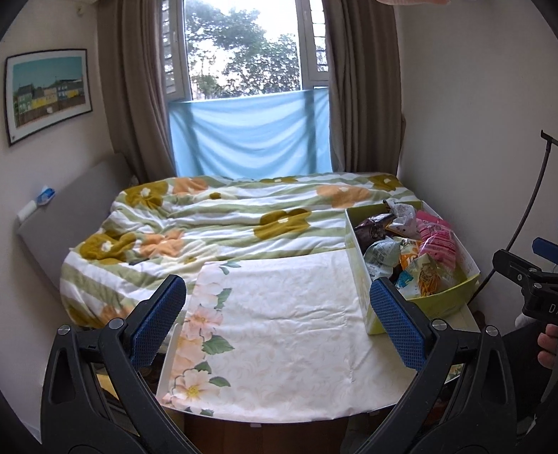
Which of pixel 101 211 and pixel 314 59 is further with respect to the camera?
pixel 314 59

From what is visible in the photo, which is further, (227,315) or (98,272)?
(98,272)

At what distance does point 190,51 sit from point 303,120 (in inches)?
41.73

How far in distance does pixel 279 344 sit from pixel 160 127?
156.2 centimetres

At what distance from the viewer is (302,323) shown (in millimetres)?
436

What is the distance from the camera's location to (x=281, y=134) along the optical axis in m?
1.584

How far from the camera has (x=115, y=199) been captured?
3.539 ft

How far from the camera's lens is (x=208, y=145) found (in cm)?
159.6

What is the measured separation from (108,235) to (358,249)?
1.189 meters

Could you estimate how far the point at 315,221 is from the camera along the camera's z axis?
1.050 meters

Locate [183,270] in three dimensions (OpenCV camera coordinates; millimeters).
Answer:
(-401, 187, 857)

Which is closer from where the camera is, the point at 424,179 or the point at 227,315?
the point at 227,315

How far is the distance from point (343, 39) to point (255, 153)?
1088 mm

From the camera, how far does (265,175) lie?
1.744m

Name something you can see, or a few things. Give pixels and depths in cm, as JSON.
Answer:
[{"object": "green-striped flowered quilt", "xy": [226, 224], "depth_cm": 110.1}, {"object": "pink bag", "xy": [437, 240], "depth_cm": 35.6}]

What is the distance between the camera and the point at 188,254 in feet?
3.062

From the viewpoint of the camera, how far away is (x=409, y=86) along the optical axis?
1084 mm

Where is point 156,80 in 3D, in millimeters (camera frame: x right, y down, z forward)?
(-857, -1004, 1099)
